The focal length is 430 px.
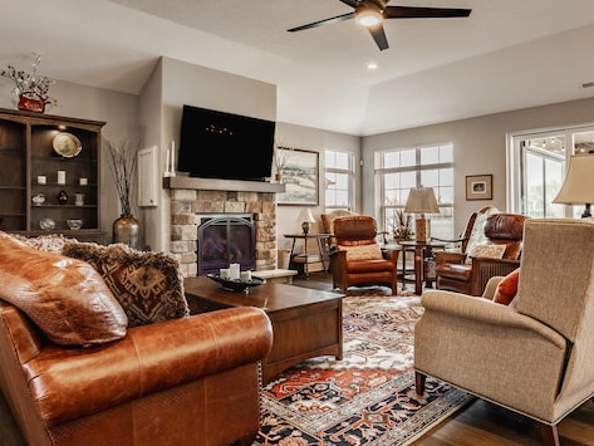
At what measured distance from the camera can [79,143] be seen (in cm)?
524

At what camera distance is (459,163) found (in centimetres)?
707

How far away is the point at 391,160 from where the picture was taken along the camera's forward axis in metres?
8.28

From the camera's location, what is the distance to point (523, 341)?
1.82 meters

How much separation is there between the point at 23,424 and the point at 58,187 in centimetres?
393

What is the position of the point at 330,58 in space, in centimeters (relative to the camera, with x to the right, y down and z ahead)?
(47, -223, 578)

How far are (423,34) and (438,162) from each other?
9.75ft

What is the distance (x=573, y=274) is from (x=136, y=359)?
1.68m

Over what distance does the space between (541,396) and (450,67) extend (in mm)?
5277

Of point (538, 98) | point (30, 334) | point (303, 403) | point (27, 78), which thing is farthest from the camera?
point (538, 98)

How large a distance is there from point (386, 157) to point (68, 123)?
5513 mm

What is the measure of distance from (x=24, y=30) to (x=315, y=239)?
4899 mm

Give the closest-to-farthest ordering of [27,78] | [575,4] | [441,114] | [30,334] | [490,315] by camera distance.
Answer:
[30,334] → [490,315] → [575,4] → [27,78] → [441,114]

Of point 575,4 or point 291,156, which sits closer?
point 575,4

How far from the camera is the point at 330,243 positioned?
20.4ft

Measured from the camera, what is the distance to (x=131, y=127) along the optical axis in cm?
573

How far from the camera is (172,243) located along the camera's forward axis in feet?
17.2

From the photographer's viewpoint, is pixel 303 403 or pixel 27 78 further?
pixel 27 78

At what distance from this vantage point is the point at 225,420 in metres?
1.81

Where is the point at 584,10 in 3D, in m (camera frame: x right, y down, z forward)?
(2.95, -2.18, 4.23)

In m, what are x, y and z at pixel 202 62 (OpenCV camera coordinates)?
(-1.16, -1.99, 5.39)

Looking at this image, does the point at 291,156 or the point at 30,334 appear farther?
the point at 291,156

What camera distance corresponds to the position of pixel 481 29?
4715 mm
